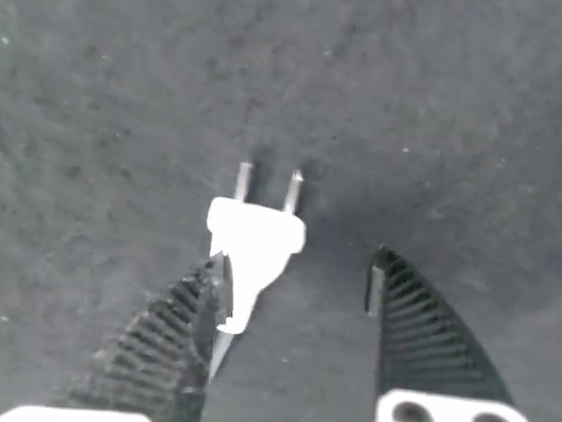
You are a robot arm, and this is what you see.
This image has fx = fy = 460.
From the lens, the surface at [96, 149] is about 118 mm away.
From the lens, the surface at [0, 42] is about 106 mm away.
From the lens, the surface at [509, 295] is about 137 mm away.
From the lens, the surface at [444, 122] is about 113 mm away.
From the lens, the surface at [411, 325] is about 101 mm away.
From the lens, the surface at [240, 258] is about 124 mm away.
